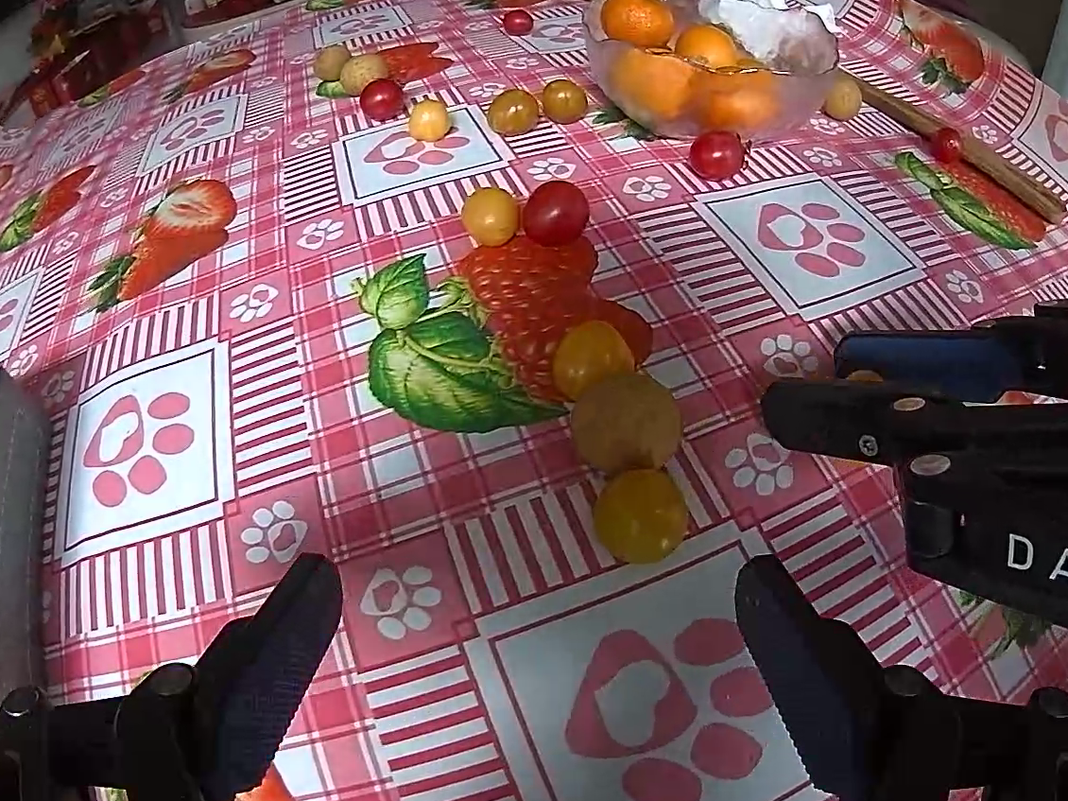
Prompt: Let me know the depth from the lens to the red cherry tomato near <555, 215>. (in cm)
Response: Approximately 18.8 centimetres

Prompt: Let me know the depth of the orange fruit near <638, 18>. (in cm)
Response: Approximately 22.8 centimetres

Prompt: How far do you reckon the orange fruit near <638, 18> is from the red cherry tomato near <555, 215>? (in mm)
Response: Approximately 130 millimetres

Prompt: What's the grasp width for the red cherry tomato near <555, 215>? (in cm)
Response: Approximately 2.2 centimetres

